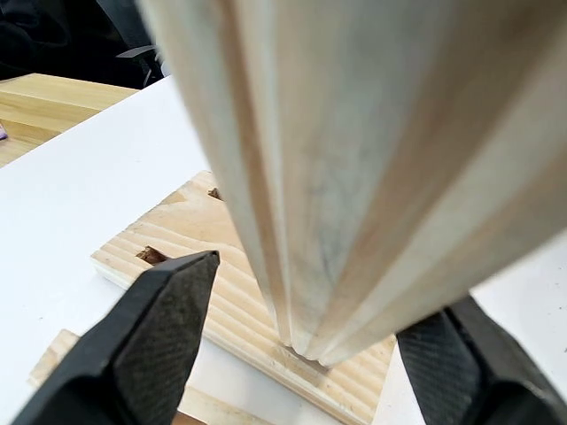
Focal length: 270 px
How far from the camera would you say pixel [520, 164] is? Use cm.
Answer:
3.8 cm.
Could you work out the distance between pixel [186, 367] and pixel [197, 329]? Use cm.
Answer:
1.0 cm.
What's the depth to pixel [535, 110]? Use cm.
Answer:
3.5 cm.
